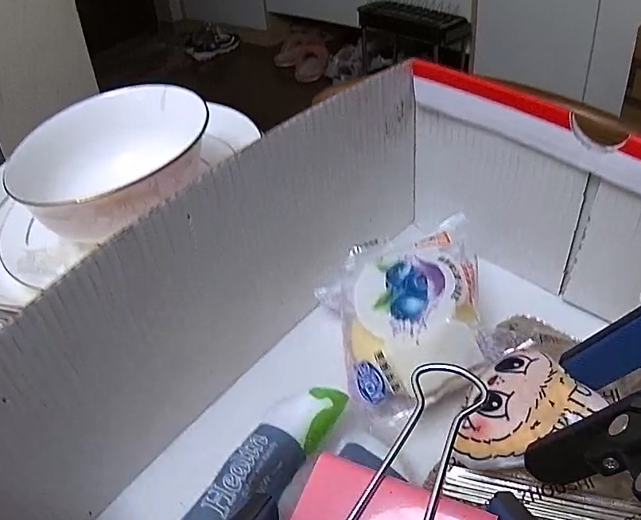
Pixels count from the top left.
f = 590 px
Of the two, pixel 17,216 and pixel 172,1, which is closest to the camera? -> pixel 17,216
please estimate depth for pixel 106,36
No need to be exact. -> about 2.7 m
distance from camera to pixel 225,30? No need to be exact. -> about 2.7 m
